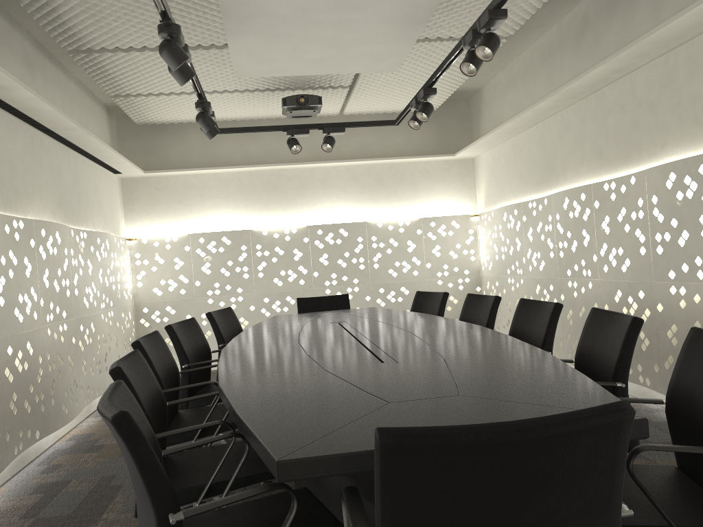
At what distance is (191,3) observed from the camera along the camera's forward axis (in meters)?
3.36

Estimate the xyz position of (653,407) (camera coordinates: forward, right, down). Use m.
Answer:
(3.64, 1.80, 0.86)

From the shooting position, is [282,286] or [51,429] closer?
[51,429]

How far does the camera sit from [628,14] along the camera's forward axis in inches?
145

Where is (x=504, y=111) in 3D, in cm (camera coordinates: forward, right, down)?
(567, 143, -142)

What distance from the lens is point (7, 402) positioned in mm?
3133

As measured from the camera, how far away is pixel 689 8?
275 centimetres

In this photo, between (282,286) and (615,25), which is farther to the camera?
(282,286)

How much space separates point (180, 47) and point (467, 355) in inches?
68.3

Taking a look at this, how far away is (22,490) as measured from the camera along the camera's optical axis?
3022mm

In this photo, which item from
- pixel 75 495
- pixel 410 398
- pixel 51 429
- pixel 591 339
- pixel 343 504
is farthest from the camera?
pixel 51 429

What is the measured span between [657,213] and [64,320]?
3818mm

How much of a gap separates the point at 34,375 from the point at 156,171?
2.92m

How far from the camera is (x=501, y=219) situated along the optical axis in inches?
226

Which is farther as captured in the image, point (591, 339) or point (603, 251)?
point (603, 251)

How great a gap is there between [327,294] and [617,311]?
3.08m

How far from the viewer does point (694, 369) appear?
5.31 feet

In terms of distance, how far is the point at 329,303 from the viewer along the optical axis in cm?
479

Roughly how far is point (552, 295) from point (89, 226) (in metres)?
3.77

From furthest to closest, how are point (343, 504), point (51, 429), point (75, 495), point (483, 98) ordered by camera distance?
point (483, 98) > point (51, 429) > point (75, 495) > point (343, 504)

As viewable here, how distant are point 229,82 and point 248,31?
6.43 ft

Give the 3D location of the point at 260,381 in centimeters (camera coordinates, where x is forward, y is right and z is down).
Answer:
(190, -28, 37)

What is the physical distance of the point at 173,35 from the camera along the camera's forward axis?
2576mm
